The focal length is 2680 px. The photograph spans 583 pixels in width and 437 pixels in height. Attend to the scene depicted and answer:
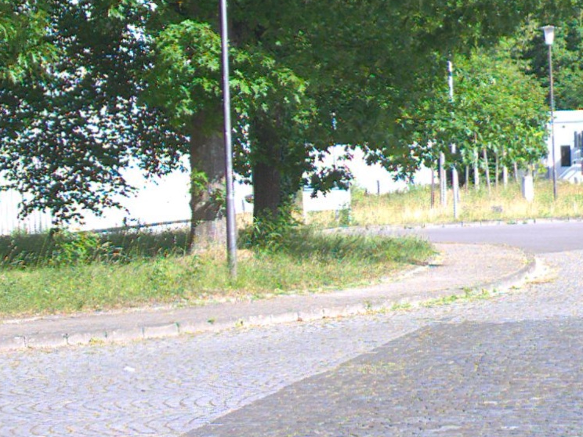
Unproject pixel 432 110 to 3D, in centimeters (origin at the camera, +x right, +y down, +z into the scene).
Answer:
(225, -172, 4270)

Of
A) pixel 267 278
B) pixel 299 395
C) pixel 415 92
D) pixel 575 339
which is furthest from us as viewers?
pixel 415 92

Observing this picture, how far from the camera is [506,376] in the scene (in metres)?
18.5

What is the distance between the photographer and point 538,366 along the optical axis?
63.0ft

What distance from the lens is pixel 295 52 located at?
37495mm

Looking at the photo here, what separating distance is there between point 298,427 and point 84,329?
1064 cm

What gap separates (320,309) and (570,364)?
8.98 meters

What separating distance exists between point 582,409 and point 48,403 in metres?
3.84

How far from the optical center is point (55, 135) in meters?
38.5

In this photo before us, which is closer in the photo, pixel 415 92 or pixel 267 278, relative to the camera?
pixel 267 278

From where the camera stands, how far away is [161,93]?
128 ft

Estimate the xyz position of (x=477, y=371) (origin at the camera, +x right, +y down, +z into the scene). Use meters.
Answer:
(1.33, 1.09, 19.13)

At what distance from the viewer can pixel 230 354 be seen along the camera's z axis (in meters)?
22.8

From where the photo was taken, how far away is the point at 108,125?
38.7 metres

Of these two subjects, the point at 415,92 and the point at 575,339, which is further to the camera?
the point at 415,92

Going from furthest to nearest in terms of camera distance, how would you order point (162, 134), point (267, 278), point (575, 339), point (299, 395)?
point (162, 134), point (267, 278), point (575, 339), point (299, 395)

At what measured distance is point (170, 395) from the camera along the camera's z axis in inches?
717

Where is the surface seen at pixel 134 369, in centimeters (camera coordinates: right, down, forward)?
(-122, 116, 2099)

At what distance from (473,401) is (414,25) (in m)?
28.0

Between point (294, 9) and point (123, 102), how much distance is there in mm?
3294

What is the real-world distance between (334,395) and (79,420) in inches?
77.1

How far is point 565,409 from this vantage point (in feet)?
52.3

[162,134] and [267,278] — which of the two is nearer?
[267,278]
